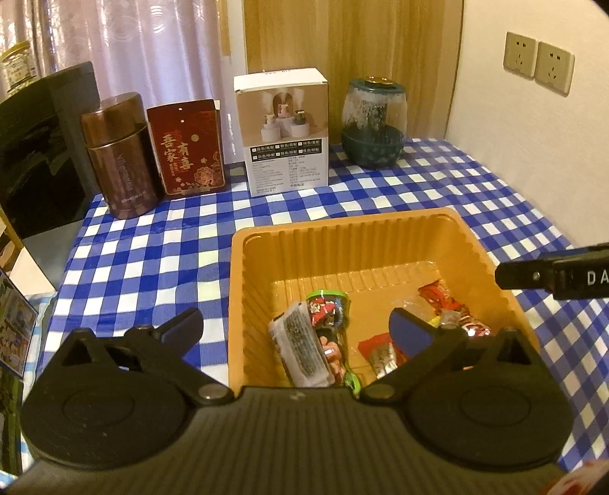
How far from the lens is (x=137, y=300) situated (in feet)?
1.001

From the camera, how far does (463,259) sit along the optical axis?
0.955 feet

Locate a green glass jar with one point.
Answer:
(372, 122)

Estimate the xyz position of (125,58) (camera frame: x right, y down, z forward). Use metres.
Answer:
(-0.782, -0.831, 0.919)

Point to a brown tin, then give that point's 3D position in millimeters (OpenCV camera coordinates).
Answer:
(121,155), at (-268, -130, 362)

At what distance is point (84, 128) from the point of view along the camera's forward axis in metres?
0.315

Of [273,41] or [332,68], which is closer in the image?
[273,41]

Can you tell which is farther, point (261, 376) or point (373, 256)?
point (373, 256)

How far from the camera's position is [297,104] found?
1.221 feet

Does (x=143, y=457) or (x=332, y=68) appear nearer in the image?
(x=143, y=457)

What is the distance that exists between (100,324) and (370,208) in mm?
417

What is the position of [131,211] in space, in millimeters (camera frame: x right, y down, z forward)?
(-276, -50, 417)

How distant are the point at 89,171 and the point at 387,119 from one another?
2.254ft

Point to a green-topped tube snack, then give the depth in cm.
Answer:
[329,315], 26.8 cm

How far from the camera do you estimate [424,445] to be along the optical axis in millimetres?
40

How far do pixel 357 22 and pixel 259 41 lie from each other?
19.6 cm

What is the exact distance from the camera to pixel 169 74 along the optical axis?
1.044m

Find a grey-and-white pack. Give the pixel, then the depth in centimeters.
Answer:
(300,350), 23.5 centimeters

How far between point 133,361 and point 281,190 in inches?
16.41

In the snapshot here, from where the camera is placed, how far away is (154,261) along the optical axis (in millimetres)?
355

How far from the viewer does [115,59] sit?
895 millimetres

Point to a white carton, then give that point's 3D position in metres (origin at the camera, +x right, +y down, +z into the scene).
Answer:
[284,129], at (-0.018, -0.164, 0.396)

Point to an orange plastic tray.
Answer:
(341, 232)
